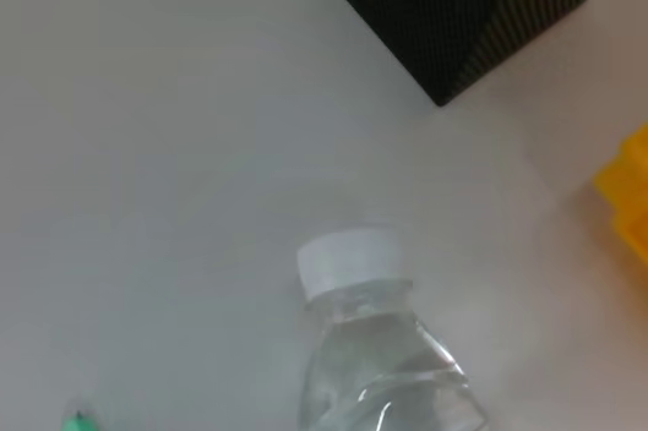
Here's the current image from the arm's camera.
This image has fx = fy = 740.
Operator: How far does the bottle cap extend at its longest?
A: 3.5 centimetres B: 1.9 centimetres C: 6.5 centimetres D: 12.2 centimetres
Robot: A
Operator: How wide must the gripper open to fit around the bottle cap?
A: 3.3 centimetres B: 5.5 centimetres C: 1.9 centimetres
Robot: C
